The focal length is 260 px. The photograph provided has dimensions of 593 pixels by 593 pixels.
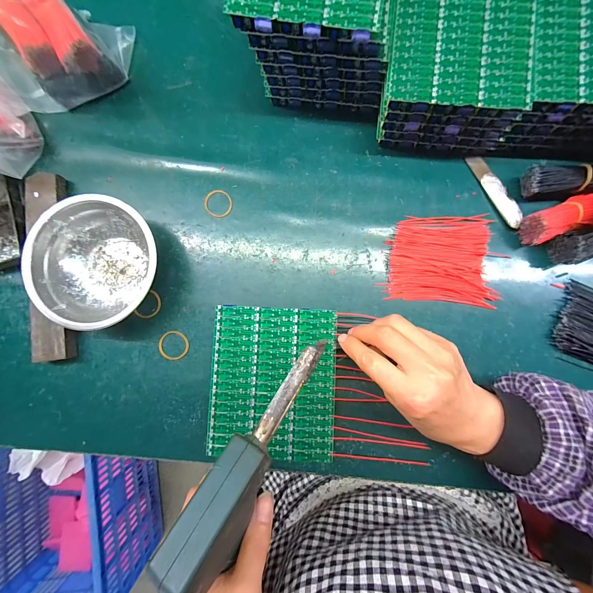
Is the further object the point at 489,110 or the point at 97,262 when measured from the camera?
the point at 97,262

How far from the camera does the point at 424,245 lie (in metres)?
0.276

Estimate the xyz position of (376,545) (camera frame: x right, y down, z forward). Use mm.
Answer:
(66, 203, 213)

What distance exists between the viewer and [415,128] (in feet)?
0.859

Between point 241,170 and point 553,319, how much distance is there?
373 mm

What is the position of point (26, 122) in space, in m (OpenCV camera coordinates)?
(-0.302, -0.195, 0.292)

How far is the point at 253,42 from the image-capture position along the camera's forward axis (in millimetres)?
233

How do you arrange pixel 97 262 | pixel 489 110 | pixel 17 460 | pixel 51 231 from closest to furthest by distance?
pixel 489 110, pixel 51 231, pixel 97 262, pixel 17 460

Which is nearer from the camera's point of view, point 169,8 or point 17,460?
point 169,8

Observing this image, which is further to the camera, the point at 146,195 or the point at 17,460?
the point at 17,460

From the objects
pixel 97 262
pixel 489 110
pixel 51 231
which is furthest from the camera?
pixel 97 262

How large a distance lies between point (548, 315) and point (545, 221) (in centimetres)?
10.0

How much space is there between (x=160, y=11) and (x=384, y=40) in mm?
271

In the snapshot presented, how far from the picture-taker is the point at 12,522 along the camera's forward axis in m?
0.769

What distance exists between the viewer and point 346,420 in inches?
10.73

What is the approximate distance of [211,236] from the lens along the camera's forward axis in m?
0.290

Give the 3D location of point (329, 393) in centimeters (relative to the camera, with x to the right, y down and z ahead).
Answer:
(3.4, 9.8, 26.4)

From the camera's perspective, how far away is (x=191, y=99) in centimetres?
29.7

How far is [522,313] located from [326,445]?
0.248 m

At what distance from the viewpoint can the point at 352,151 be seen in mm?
296

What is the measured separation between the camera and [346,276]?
28.6 cm

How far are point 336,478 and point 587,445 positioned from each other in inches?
9.96

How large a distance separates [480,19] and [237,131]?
0.248m
